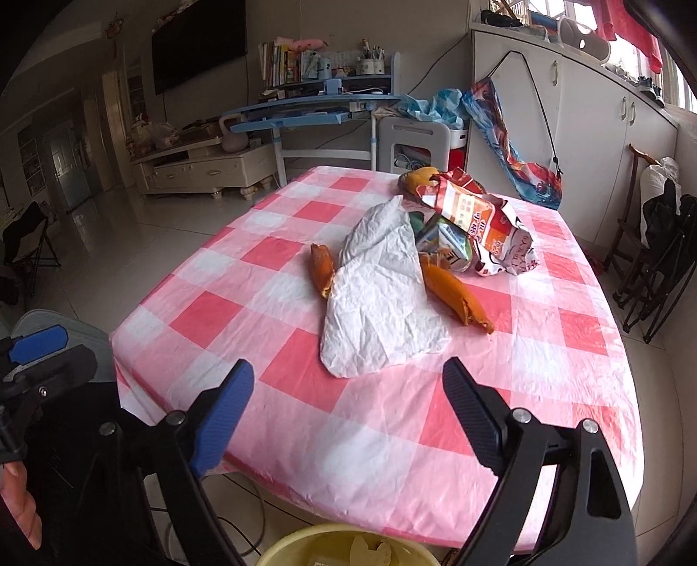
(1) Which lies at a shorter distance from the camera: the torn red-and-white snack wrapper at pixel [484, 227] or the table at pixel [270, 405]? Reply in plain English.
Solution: It's the table.
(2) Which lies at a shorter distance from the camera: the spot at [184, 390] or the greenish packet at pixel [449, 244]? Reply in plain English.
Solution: It's the spot at [184, 390].
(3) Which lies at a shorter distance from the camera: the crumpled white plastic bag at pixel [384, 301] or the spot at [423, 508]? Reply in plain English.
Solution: It's the spot at [423, 508].
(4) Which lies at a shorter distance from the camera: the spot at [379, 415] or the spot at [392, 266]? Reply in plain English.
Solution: It's the spot at [379, 415].
